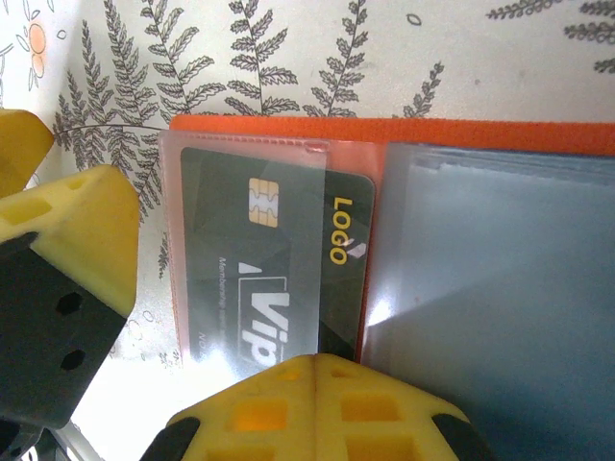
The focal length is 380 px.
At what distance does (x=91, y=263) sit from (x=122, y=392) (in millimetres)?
109

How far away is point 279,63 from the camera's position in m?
0.089

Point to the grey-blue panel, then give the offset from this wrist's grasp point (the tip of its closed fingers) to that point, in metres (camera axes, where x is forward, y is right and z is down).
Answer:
(499, 289), offset (-0.029, 0.031, -0.025)

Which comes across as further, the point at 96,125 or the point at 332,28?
the point at 96,125

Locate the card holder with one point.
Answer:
(288, 130)

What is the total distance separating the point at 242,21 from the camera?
0.092m

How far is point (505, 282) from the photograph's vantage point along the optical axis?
6.4cm

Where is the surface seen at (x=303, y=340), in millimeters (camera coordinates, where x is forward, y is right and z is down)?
(95, -2, 28)

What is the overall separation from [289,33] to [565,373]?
0.285 feet

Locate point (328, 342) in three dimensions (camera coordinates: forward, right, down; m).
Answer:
(0.091, 0.004, 0.027)

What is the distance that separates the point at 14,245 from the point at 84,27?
0.298 feet

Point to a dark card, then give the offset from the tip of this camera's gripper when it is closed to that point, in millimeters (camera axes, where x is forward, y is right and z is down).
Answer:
(279, 259), offset (-1, -9, -28)

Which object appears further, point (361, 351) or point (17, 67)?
point (17, 67)

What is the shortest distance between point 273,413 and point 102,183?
0.075 m

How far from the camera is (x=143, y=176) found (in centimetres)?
12.7

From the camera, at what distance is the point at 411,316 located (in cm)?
7.6

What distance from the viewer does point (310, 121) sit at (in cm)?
8.5

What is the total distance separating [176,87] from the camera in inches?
4.32

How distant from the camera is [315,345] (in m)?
0.093

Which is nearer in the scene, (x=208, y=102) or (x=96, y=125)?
(x=208, y=102)
